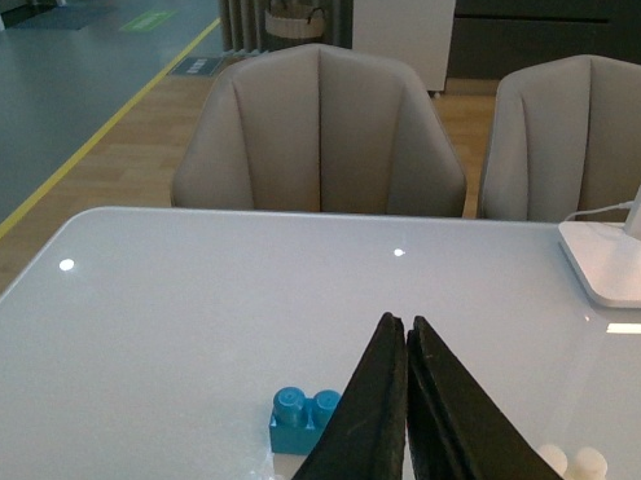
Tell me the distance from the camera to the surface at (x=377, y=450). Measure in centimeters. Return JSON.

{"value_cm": 6.5}

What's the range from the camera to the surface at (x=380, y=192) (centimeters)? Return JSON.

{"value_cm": 87.9}

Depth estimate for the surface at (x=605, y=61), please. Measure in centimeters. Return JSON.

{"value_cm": 83.8}

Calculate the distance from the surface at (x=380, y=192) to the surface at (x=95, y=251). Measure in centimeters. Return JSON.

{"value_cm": 44.7}

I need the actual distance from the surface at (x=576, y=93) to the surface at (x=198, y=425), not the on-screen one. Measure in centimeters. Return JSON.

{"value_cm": 77.5}

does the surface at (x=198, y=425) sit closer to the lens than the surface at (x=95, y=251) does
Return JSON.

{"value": true}

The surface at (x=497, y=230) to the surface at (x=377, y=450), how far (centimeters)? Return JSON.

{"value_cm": 72.8}

